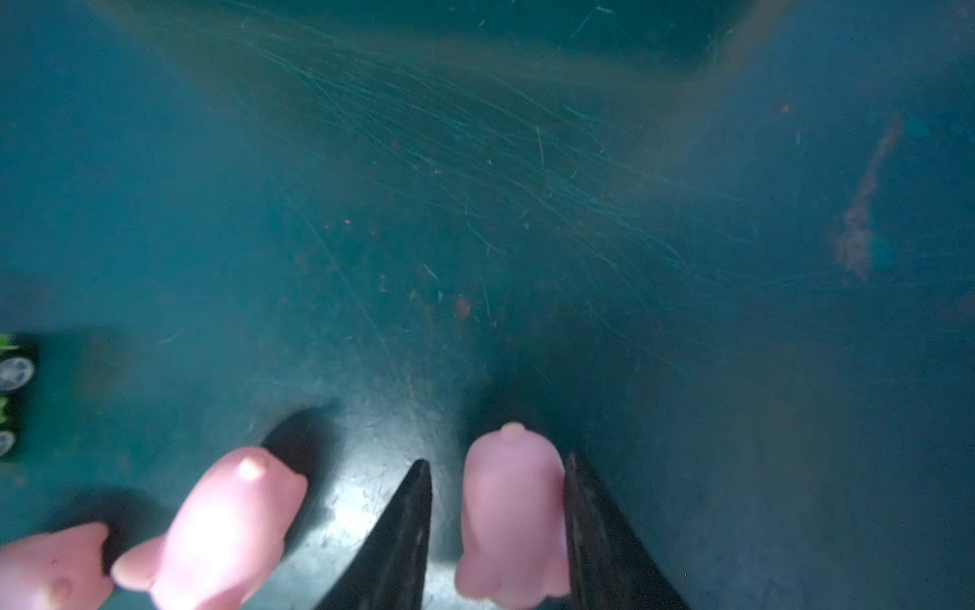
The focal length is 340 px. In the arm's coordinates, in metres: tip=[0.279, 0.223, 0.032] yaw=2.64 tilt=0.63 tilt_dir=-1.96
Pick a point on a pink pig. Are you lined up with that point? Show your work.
Pink pig: at (208, 564)
Where the gripper would land if lowered straight down: (486, 475)
Error right in the image ≈ -0.079 m
Error up in the image ≈ -0.023 m
Image right, in the arm's axes = (cos(yaw), sin(yaw)) = (cos(2.64), sin(2.64)) = (-0.877, 0.481)
Image up, in the arm's axes = (-sin(yaw), cos(yaw)) = (-0.481, -0.877)
Move = error right * image right + error up * image up = -0.079 * (-0.877, 0.481) + (-0.023) * (-0.481, -0.877) = (0.080, -0.018) m
New position = tip + move = (0.279, 0.223) + (0.080, -0.018) = (0.359, 0.205) m
Distance to move = sqrt(0.080^2 + (-0.018)^2) = 0.082 m
Lined up (within 0.02 m)? 0.082 >= 0.02, so no
